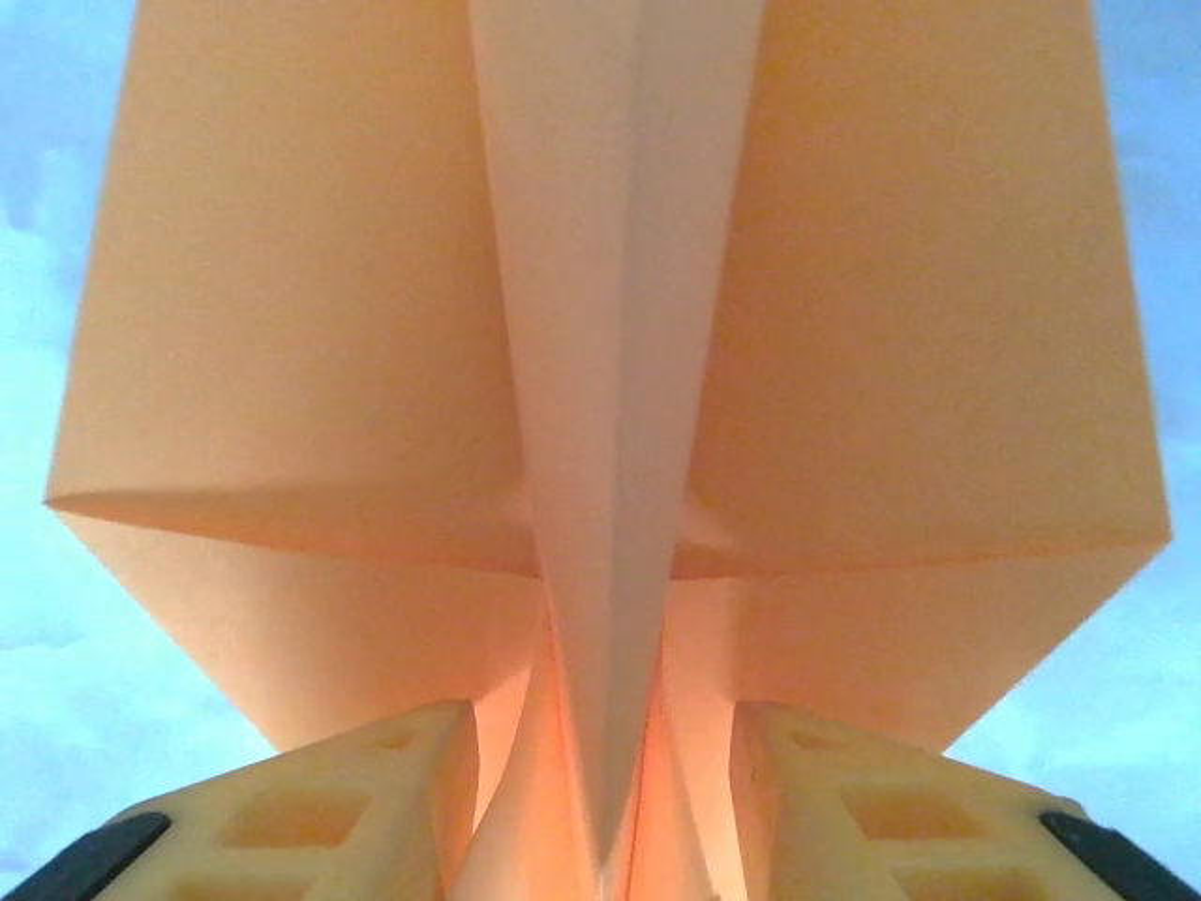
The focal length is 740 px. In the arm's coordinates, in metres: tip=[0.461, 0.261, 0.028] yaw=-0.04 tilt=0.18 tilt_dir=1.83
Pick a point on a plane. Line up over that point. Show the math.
Plane: pixel (901, 282)
Spot straight below the gripper: (605, 737)
Error right in the image ≈ 0.030 m
Error up in the image ≈ 0.056 m
Image right, in the arm's axes = (cos(yaw), sin(yaw)) = (cos(-0.04), sin(-0.04)) = (0.999, -0.040)
Image up, in the arm's axes = (-sin(yaw), cos(yaw)) = (0.040, 0.999)
Move = error right × image right + error up × image up = 0.030 × (0.999, -0.040) + 0.056 × (0.040, 0.999) = (0.032, 0.055) m
Target = tip + move = (0.461, 0.261) + (0.032, 0.055) = (0.493, 0.316) m
Length of the move = √(0.032² + 0.055²) = 0.064 m
Lined up already (within 0.02 m)? 0.064 ≥ 0.02, so no
